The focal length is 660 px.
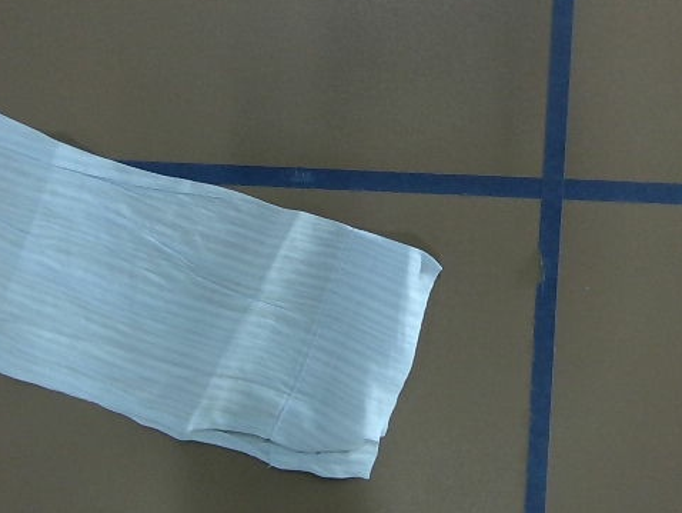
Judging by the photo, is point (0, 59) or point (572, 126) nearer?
point (572, 126)

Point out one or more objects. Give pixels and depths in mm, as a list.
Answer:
- cuff (294, 355): 324 mm

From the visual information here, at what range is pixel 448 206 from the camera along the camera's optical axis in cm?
32.0

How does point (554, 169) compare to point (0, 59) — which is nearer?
point (554, 169)

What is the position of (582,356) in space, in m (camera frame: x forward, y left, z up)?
(0.317, -0.117, -0.048)

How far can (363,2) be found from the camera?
0.321 m

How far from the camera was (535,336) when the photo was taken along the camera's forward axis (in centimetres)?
31.8

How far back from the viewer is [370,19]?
321 millimetres

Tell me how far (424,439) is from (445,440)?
1.0cm

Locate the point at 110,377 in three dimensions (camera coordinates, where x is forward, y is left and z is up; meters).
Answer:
(0.332, 0.115, -0.061)

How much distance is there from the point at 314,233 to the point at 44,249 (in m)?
0.136

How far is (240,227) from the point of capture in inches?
12.87

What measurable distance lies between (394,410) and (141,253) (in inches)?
5.81

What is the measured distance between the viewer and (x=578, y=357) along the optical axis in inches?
12.47

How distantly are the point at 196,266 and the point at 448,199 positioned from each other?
0.422 ft

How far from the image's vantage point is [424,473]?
1.064ft

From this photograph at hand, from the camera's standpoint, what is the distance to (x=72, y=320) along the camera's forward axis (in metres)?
0.333
